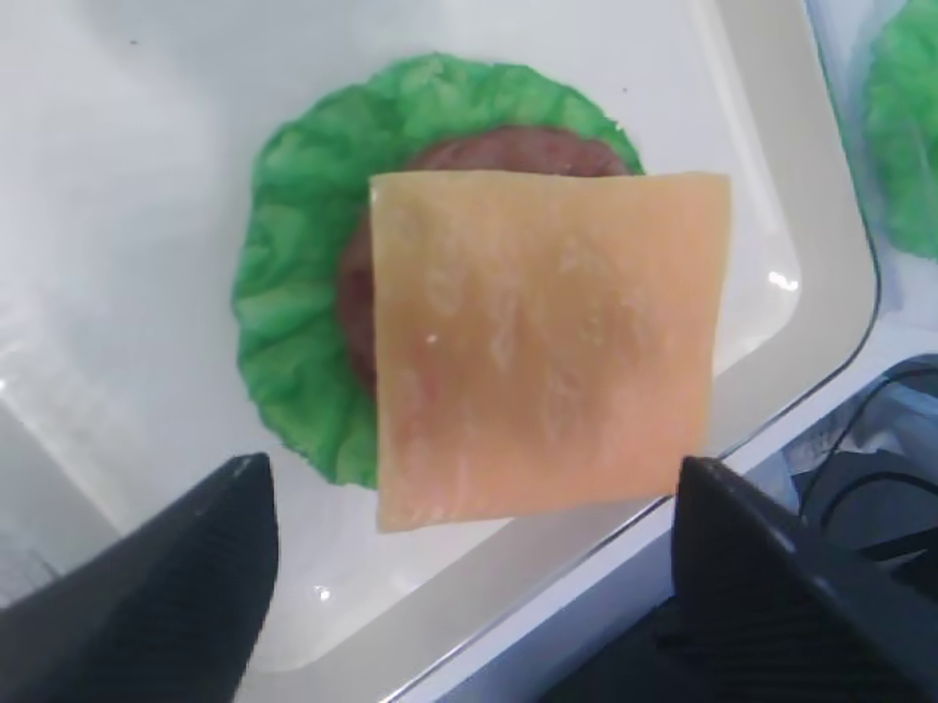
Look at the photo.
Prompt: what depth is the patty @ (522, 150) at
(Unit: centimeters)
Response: About 16.2 cm.

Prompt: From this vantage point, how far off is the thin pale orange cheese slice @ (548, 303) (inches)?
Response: About 6.0 in.

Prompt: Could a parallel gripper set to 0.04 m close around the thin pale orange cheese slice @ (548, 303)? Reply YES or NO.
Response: NO.

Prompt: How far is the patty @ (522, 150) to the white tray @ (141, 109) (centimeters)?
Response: About 9.1 cm.

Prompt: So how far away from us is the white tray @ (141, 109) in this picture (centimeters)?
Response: About 17.2 cm.

